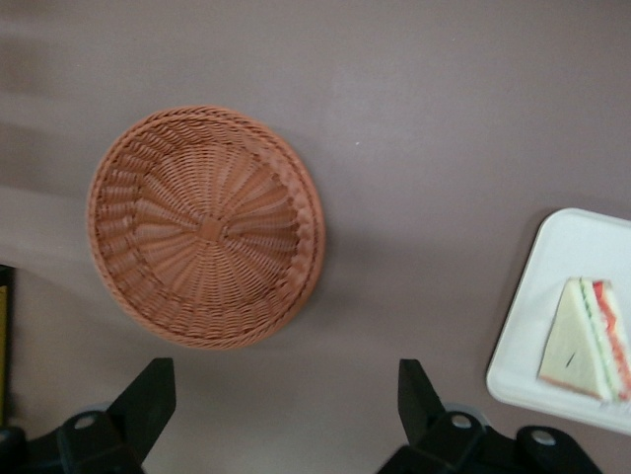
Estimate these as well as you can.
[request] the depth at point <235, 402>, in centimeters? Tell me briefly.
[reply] The camera is separated from point <235, 402> by 55.5 centimeters.
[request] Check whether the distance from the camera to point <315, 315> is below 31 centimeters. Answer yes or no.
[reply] No.
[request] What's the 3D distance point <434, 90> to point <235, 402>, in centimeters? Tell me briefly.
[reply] Between point <434, 90> and point <235, 402>, the distance is 49.7 centimeters.
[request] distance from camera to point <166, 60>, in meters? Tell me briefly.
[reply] Measured from the camera, point <166, 60> is 0.470 meters away.
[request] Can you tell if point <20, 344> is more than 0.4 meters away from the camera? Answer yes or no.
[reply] Yes.
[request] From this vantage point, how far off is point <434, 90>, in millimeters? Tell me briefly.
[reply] Point <434, 90> is at a depth of 449 millimeters.
